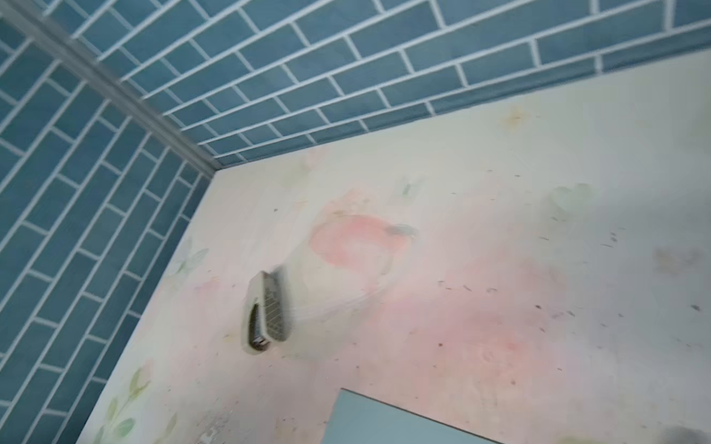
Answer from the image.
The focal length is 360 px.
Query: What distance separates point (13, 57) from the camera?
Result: Approximately 68 centimetres.
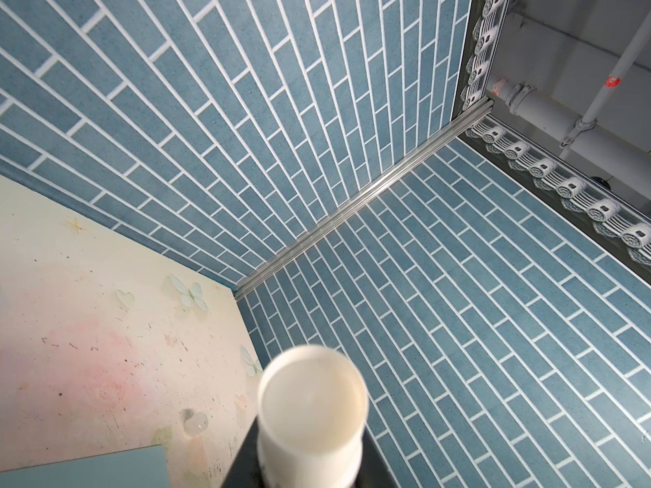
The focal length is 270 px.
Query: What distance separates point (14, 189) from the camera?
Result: Approximately 36 centimetres.
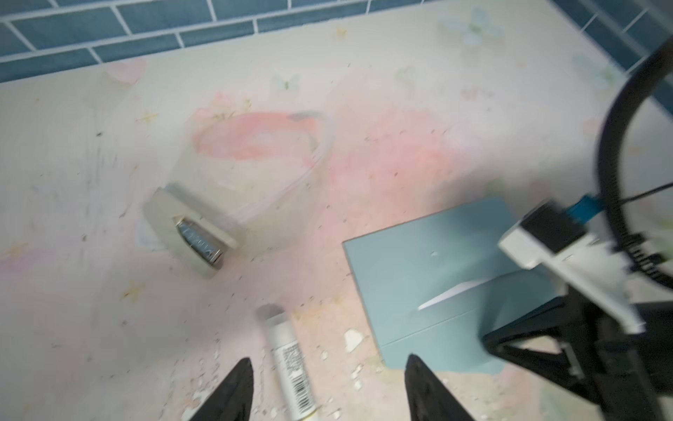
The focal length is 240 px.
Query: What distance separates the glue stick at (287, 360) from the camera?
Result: Approximately 21 centimetres.
